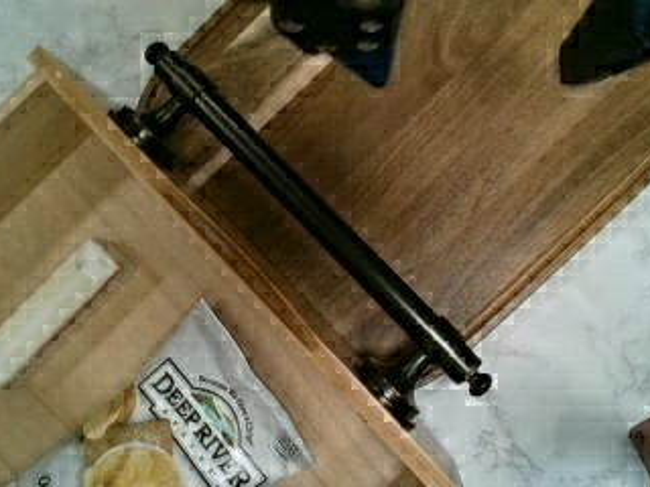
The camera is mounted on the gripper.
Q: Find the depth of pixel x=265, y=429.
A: 41.1 cm from the camera.
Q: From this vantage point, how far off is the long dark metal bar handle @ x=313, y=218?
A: 38.5 cm, roughly.
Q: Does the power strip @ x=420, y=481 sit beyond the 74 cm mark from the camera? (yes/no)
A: I can't see the power strip here.
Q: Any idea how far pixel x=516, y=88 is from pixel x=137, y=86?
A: The distance is about 28.5 cm.
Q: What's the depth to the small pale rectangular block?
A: Maybe 42.6 cm.
